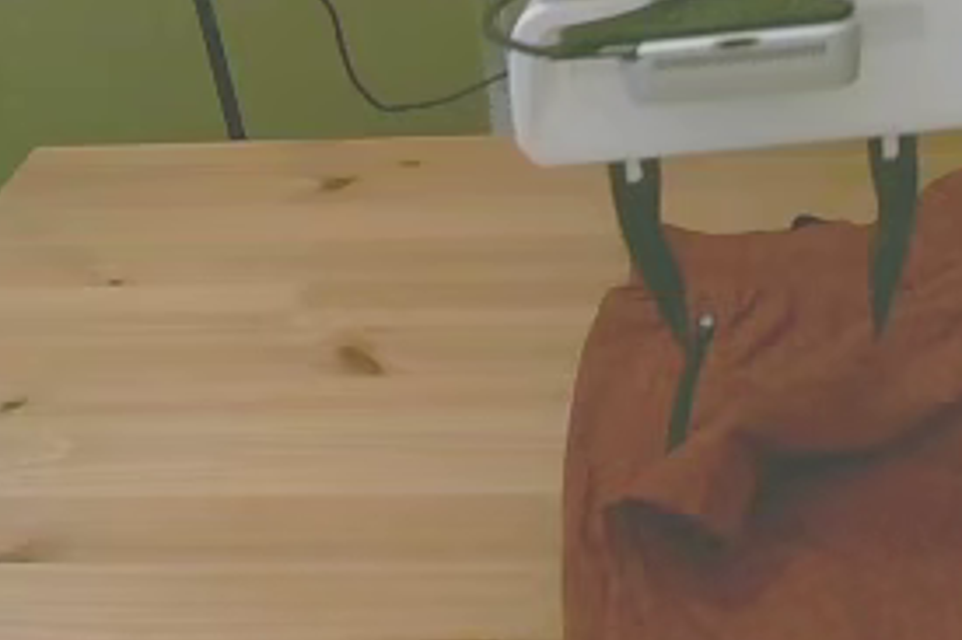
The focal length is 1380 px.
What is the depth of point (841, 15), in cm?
54.7
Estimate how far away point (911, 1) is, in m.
0.54
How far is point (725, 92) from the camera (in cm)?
56.2
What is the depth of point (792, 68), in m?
0.56
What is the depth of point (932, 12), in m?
0.54
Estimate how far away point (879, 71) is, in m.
0.55
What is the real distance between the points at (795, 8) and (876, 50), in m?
0.04
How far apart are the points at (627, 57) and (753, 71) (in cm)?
5.1
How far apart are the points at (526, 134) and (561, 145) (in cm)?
1.5
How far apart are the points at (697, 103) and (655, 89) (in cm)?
1.8
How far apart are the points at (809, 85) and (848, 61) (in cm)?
1.8
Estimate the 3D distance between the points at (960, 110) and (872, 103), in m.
0.04
